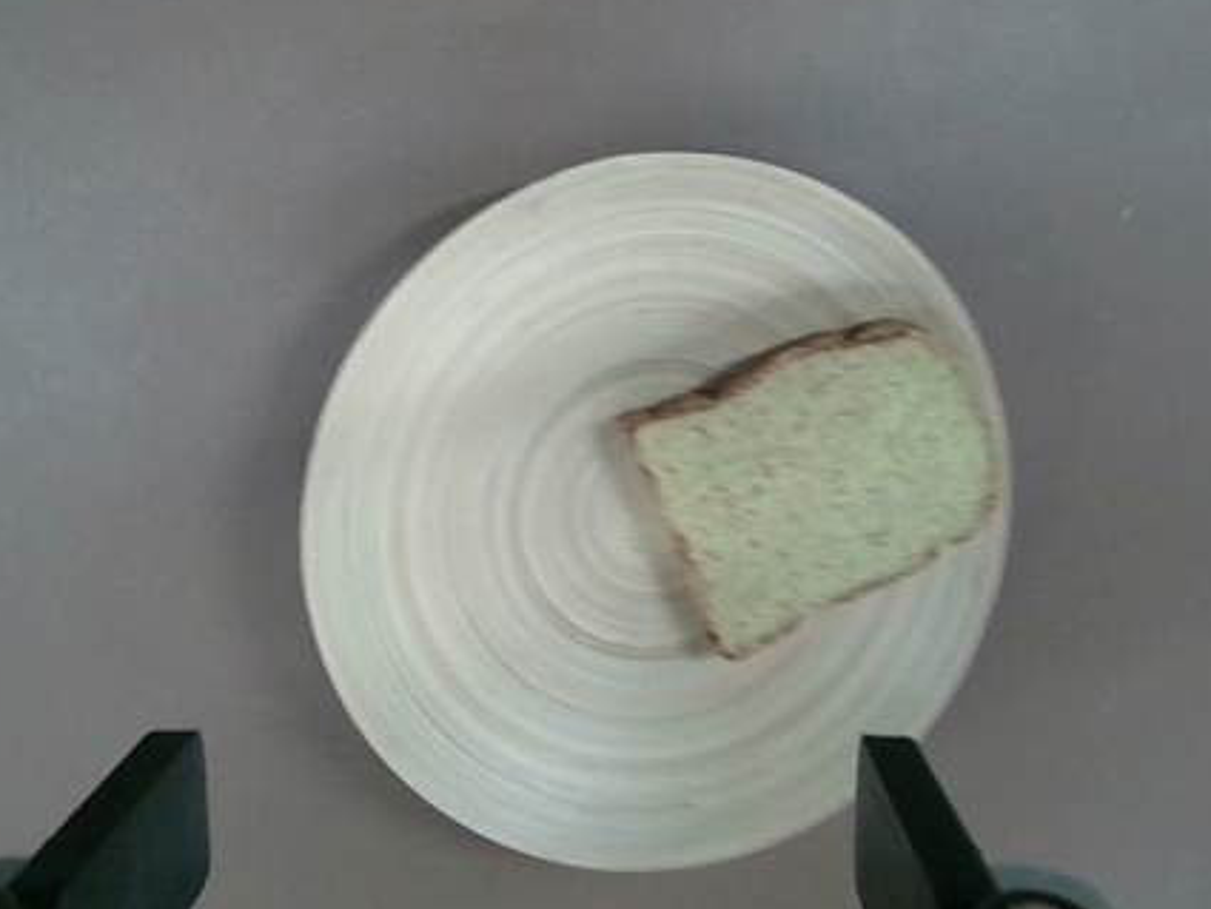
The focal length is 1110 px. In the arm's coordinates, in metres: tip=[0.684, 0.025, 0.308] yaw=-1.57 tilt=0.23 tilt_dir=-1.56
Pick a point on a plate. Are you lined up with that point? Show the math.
Plate: pixel (520, 656)
Where the gripper would land: (414, 482)
Gap right in the picture ≈ 0.043 m
Gap up in the picture ≈ -0.079 m
Picture right, in the arm's axes = (cos(yaw), sin(yaw)) = (cos(-1.57), sin(-1.57)) = (0.001, -1.000)
Picture up, in the arm's axes = (-sin(yaw), cos(yaw)) = (1.000, 0.001)
Move = gap right * picture right + gap up * picture up = 0.043 * (0.001, -1.000) + (-0.079) * (1.000, 0.001) = (-0.079, -0.043) m
New position = tip + move = (0.684, 0.025) + (-0.079, -0.043) = (0.605, -0.018) m
Distance to move = sqrt((-0.079)^2 + (-0.043)^2) = 0.090 m
Lined up (within 0.02 m)? 0.090 >= 0.02, so no
